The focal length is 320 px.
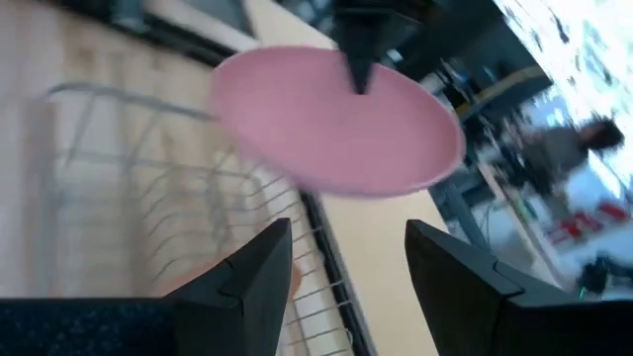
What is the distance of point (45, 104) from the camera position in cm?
40.5

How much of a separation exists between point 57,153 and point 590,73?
186.19 inches

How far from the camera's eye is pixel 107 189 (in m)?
0.40

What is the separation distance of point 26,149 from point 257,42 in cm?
70.7

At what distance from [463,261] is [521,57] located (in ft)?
9.77

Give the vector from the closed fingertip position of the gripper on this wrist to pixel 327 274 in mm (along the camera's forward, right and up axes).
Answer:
(497, 4, -159)

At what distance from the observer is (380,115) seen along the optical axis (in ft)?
0.96

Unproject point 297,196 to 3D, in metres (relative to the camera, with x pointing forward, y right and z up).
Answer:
(0.672, -0.048, -0.033)

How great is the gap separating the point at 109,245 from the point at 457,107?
9.191 ft

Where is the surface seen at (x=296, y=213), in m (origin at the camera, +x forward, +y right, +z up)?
(0.641, -0.048, -0.065)

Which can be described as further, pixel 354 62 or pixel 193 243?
pixel 193 243

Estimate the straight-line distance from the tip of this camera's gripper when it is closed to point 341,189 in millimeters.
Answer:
76

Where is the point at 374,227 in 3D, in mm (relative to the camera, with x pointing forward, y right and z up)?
(849, 143, -126)

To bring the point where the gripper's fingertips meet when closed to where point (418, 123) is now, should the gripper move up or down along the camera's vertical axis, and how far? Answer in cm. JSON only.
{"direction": "up", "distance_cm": 6.9}

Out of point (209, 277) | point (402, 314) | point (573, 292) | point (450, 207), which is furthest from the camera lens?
point (450, 207)

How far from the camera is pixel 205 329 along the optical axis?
43 mm

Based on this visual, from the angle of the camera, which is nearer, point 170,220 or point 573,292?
point 170,220

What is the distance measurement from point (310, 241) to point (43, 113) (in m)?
0.45

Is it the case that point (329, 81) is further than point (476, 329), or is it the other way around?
point (329, 81)

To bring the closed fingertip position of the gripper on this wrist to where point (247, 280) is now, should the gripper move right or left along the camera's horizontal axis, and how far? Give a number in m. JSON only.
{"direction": "left", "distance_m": 0.025}

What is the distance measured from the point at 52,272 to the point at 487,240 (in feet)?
8.62

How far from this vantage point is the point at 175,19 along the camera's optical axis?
681 millimetres

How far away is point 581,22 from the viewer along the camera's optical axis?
3575mm

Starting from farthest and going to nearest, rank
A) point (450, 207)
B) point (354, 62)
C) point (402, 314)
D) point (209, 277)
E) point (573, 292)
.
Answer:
1. point (450, 207)
2. point (573, 292)
3. point (402, 314)
4. point (354, 62)
5. point (209, 277)

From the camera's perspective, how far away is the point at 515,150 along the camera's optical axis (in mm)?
2542

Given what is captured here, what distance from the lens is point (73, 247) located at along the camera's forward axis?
346 mm

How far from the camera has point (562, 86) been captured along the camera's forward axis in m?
3.71
